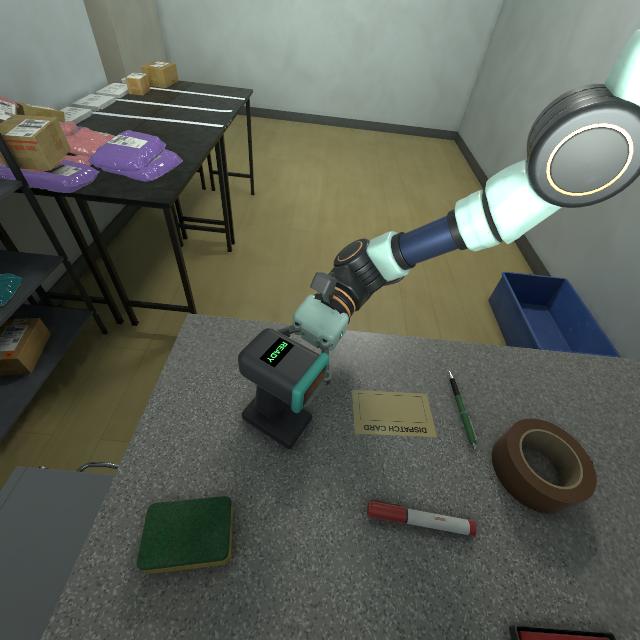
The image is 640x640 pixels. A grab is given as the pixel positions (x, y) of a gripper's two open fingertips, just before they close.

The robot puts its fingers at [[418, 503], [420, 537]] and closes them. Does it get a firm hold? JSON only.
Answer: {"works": true}

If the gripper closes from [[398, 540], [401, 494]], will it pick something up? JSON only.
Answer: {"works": true}

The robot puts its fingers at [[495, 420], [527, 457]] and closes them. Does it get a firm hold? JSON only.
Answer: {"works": true}

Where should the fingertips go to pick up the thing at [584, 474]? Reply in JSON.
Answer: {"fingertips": [[551, 478], [579, 519]]}

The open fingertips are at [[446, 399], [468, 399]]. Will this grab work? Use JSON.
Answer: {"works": true}

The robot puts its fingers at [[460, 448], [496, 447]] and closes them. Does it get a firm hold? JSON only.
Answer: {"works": false, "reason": "slips"}

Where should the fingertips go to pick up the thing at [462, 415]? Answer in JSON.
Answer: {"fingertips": [[444, 402], [474, 402]]}

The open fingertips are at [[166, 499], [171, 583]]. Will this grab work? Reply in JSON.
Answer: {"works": true}

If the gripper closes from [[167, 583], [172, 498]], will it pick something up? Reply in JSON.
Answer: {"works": true}

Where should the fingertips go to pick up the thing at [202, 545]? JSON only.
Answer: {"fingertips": [[185, 581], [195, 495]]}

